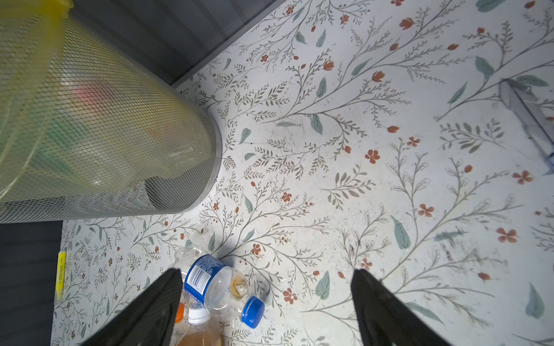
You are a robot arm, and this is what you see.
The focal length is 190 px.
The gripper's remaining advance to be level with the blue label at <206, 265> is 132 mm.
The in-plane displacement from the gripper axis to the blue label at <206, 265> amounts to 92 mm to the left and 156 mm down.
